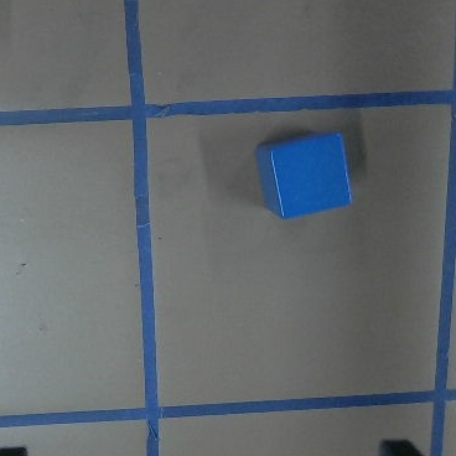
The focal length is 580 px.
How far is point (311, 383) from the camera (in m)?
0.470
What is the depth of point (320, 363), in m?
0.467
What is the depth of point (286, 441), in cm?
48.0
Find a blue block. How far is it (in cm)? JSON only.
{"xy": [305, 169], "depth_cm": 38.4}
